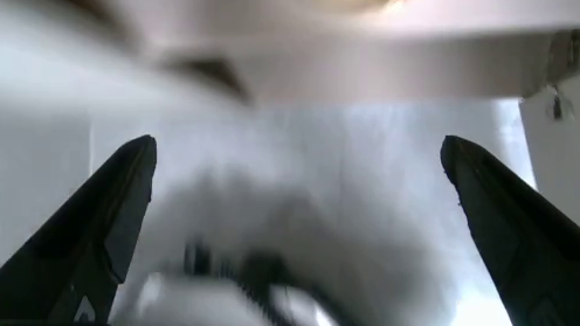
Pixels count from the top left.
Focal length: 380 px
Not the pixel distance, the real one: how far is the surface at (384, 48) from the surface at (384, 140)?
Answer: roughly 18.4 centimetres
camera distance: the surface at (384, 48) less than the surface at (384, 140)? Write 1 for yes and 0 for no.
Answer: 1
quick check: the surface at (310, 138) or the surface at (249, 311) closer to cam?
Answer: the surface at (249, 311)
